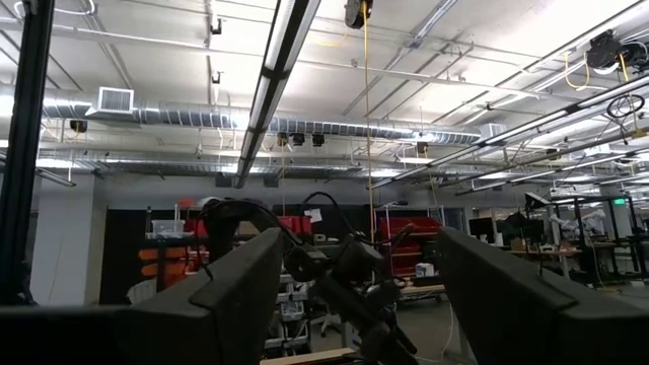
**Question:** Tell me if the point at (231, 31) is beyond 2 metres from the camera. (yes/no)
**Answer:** Yes.

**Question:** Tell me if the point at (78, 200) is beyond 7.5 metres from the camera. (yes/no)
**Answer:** No.

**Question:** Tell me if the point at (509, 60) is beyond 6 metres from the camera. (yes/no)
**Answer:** No.

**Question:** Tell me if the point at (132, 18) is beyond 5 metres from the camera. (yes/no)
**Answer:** No.

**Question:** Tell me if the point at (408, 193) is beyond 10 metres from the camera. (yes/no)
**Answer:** No.

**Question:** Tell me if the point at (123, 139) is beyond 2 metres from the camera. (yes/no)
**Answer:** Yes.

